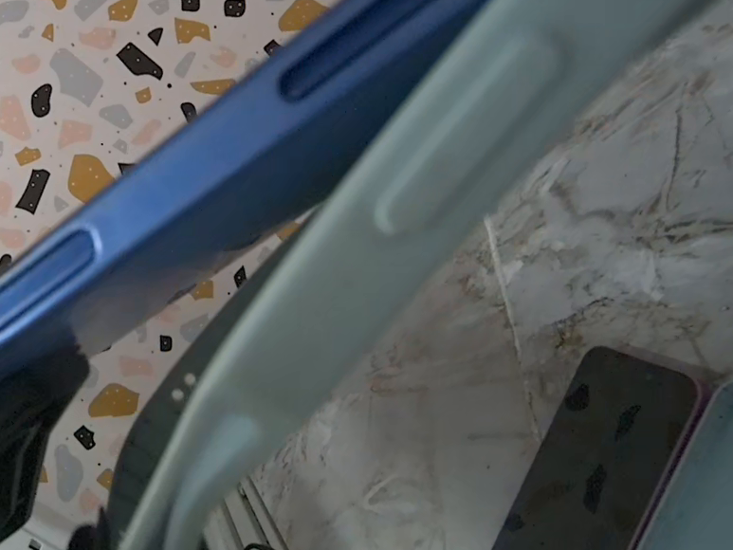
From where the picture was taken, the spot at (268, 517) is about 652 millimetres away.
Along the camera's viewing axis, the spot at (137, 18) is 706 millimetres out.
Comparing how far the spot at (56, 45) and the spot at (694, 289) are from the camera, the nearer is the spot at (694, 289).
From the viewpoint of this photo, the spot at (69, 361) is 84 millimetres away.
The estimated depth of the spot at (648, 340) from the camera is 420 millimetres.
